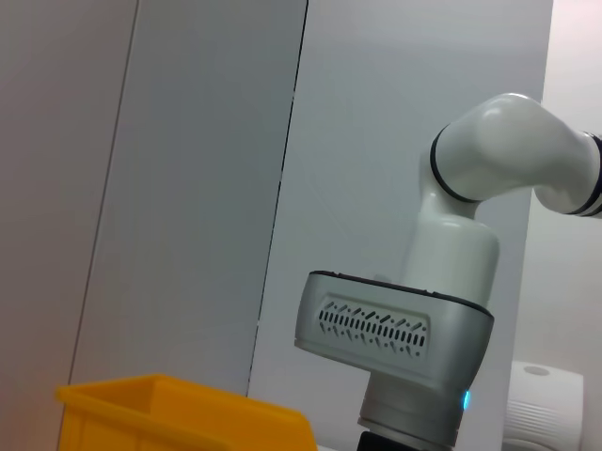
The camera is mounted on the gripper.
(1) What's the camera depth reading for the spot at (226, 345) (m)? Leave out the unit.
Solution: 0.890
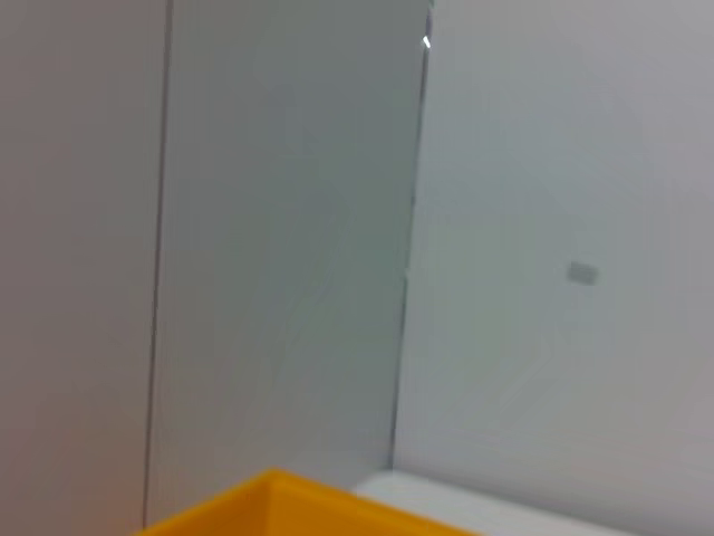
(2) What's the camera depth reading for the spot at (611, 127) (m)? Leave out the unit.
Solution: 0.722
